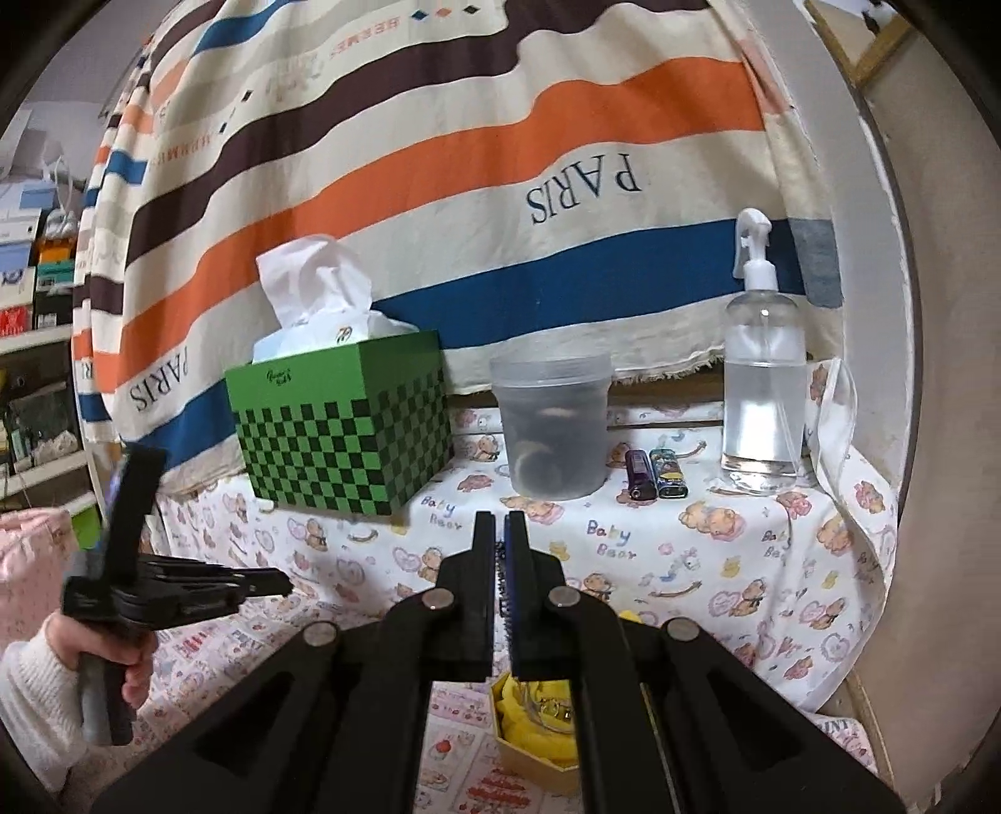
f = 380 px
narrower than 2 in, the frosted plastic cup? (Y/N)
N

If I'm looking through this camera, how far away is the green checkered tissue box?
11 in

